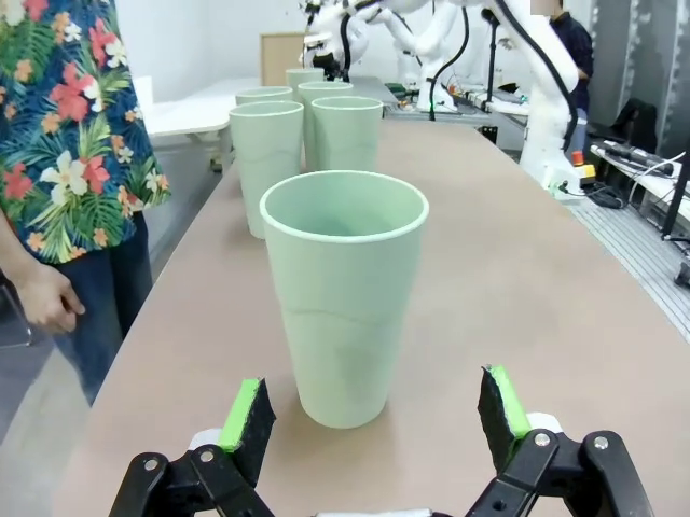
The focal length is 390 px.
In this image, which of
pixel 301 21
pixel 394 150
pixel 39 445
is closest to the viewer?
pixel 394 150

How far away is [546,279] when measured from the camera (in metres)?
0.43

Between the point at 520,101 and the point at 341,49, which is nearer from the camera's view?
the point at 341,49

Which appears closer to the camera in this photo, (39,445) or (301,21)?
(39,445)

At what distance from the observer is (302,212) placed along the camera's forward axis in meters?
0.24

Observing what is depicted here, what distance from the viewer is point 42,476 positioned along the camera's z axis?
95.2 cm

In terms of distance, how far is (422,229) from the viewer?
19.2 centimetres

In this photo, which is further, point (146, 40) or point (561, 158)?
point (146, 40)

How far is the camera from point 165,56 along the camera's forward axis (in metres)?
2.10

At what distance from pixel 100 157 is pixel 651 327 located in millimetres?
731

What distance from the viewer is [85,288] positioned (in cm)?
53.0

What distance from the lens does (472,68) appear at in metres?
2.85

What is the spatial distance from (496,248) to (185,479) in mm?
469

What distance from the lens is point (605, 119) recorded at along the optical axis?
3.20 metres

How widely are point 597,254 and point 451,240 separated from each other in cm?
22.1

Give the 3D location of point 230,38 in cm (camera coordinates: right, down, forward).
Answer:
(-110.5, -217.1, 291.2)

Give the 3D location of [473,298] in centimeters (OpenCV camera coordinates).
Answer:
(12.6, 1.9, 39.5)

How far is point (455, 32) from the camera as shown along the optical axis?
2.71m

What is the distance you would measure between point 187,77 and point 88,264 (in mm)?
2665

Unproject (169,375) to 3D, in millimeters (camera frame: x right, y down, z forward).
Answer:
(-154, 80, 297)

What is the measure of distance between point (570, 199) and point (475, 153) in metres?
0.33

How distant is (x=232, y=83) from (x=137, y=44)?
0.94m

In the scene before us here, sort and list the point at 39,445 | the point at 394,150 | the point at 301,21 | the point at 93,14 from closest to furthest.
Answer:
the point at 93,14 → the point at 394,150 → the point at 39,445 → the point at 301,21
